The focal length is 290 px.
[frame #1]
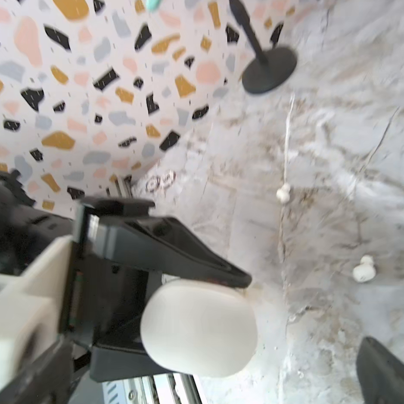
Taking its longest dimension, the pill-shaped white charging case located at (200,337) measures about 57mm.
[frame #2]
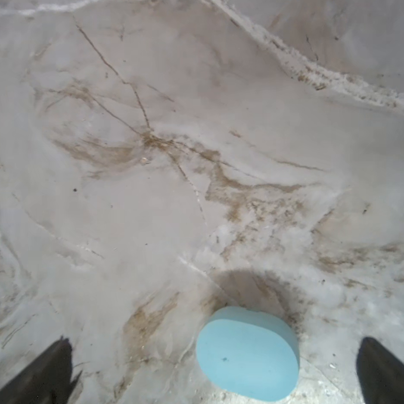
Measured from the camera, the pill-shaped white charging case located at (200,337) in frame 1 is 139mm away.
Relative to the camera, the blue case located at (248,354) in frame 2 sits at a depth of 163mm.
